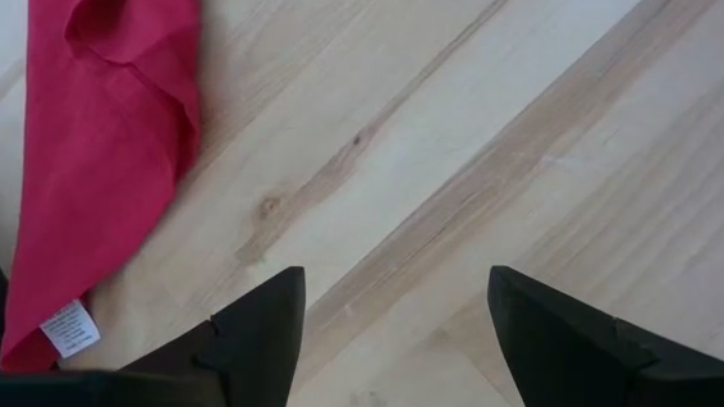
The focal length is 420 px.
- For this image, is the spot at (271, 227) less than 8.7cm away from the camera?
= no
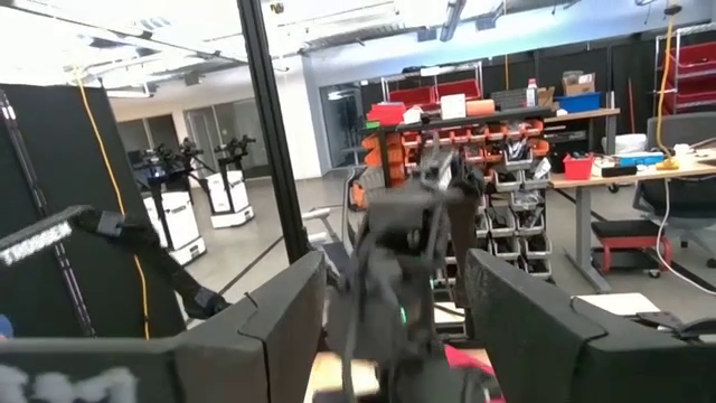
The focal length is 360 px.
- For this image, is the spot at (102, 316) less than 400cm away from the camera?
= yes
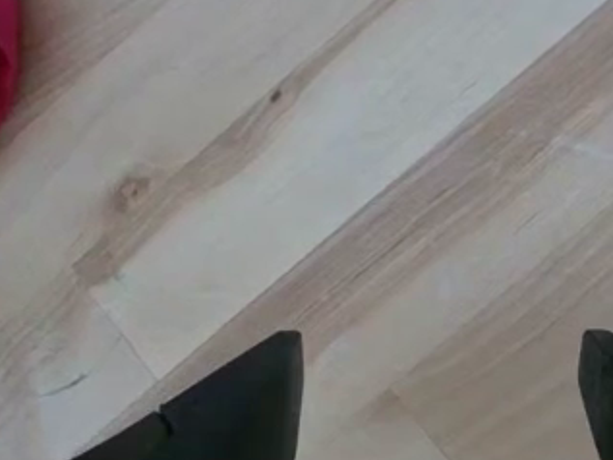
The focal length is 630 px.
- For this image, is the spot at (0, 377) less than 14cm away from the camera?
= no
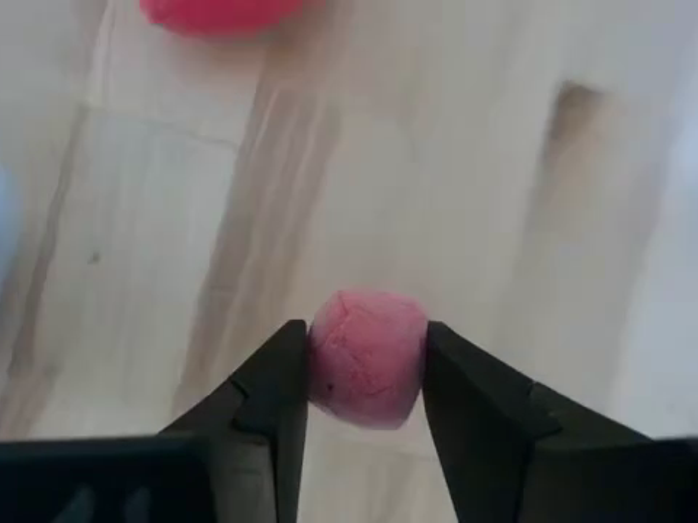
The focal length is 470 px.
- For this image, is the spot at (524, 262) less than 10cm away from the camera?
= no
